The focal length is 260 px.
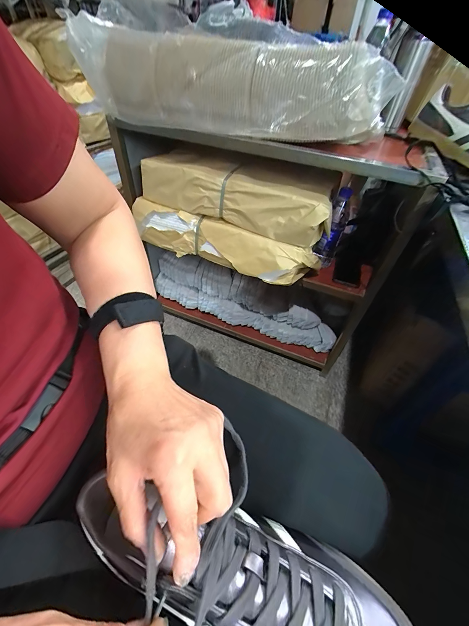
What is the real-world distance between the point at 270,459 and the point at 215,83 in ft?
2.367

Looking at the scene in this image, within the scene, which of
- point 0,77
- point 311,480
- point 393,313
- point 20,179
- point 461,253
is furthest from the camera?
point 393,313

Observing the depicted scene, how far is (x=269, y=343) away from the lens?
3.460 ft

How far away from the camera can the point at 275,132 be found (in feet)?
1.841

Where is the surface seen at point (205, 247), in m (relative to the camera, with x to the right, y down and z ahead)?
(-0.085, -0.189, 0.764)

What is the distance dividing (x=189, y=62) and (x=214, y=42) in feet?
0.213

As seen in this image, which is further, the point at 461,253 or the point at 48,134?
the point at 461,253

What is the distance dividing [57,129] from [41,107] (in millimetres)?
15

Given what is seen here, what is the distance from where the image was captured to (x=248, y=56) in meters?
0.548

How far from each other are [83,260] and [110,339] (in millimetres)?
94

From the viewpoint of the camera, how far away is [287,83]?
1.772ft

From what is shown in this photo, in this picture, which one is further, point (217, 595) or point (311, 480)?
point (311, 480)

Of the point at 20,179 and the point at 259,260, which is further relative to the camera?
the point at 259,260

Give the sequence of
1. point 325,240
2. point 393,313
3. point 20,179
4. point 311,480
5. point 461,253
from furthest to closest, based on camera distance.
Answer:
point 393,313
point 325,240
point 461,253
point 311,480
point 20,179

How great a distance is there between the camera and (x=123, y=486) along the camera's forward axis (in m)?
0.168

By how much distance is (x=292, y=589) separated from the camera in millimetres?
174

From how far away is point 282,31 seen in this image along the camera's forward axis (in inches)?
19.50

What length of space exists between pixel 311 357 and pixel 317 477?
0.807 meters

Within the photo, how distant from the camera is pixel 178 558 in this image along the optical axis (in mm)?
155

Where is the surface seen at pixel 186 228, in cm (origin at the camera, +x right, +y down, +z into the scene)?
(-13.9, -24.5, 76.4)

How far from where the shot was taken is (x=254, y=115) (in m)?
0.575

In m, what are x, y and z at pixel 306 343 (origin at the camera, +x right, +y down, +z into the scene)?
(0.278, 0.118, 1.008)

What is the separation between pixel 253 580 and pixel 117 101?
88.2 cm
